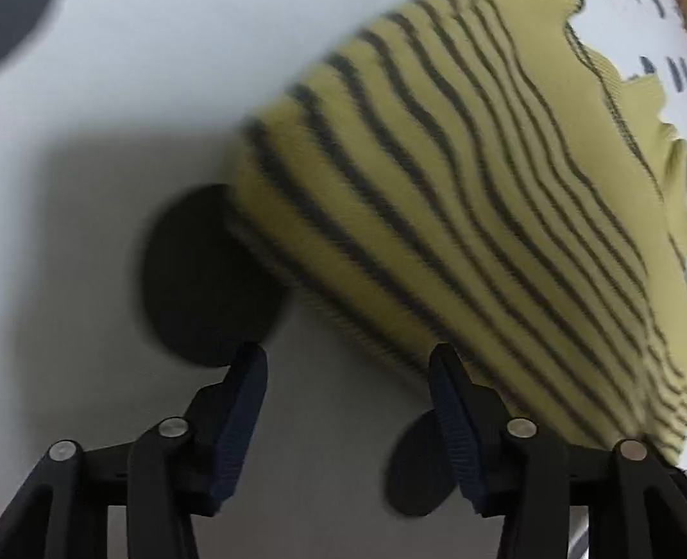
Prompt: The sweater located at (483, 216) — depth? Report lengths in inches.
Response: Approximately 5.9in.

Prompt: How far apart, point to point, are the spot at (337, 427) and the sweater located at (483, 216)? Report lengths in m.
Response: 0.097m or so.

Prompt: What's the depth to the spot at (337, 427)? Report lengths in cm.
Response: About 13.2cm from the camera.

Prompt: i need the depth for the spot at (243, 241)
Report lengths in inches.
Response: Somewhere near 4.6in.

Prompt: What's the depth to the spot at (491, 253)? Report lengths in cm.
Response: About 15.2cm.

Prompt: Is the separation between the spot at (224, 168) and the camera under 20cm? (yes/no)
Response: yes

